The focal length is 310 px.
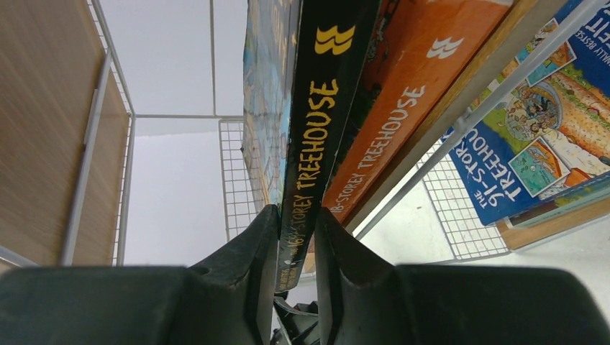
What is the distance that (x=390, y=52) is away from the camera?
8.2cm

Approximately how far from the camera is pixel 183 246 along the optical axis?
0.817 m

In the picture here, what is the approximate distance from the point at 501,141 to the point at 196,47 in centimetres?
29.5

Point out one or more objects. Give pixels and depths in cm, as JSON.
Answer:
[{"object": "orange book", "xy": [403, 93], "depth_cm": 9.2}]

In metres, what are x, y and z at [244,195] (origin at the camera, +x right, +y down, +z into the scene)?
(-0.059, 0.024, 0.320)

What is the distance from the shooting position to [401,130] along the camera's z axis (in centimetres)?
10.8

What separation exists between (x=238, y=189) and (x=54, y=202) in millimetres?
170

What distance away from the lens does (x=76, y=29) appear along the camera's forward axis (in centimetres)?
20.2

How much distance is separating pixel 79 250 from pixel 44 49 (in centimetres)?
11.9

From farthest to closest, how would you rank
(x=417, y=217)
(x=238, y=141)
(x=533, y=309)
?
(x=417, y=217) → (x=238, y=141) → (x=533, y=309)

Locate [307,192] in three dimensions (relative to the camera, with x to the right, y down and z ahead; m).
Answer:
(0.002, 0.007, 0.112)

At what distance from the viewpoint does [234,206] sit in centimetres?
31.2

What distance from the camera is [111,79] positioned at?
276mm

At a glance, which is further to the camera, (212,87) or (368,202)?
(212,87)

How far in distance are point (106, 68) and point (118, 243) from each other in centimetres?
14.5

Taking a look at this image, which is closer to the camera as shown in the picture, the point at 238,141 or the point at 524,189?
the point at 524,189

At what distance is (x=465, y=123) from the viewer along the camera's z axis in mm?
103

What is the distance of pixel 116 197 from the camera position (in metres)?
0.281
